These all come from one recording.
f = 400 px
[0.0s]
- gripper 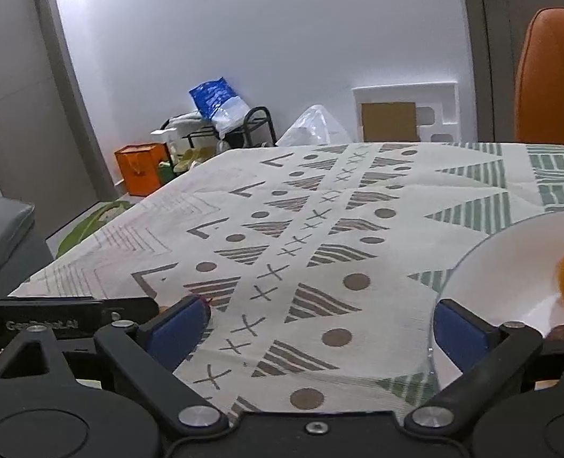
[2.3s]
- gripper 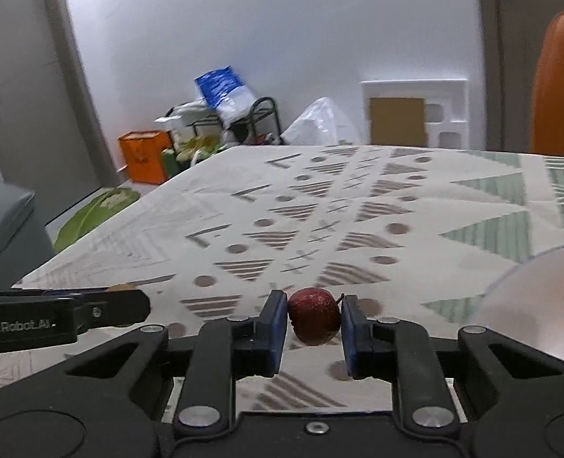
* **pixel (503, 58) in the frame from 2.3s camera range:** 1.262 metres
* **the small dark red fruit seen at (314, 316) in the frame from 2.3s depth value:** 0.126 metres
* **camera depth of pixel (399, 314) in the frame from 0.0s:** 0.235 metres
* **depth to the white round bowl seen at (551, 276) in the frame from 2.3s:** 0.188 metres
